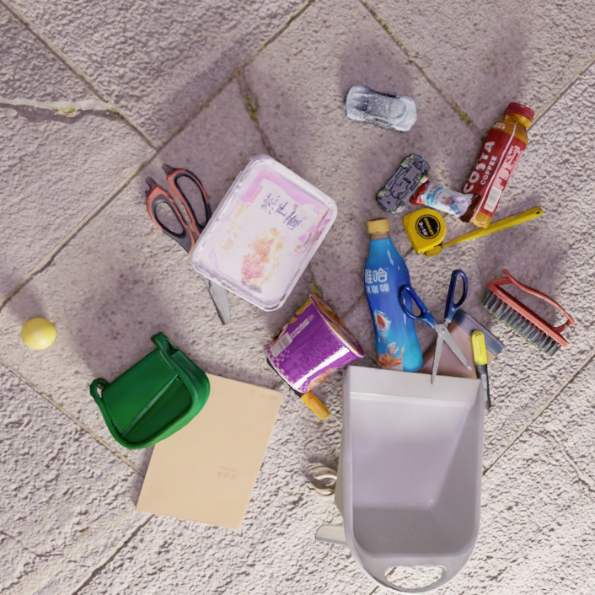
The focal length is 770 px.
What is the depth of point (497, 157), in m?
1.06
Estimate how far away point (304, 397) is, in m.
1.08
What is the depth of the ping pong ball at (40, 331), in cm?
97.8
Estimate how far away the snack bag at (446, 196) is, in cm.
106.7
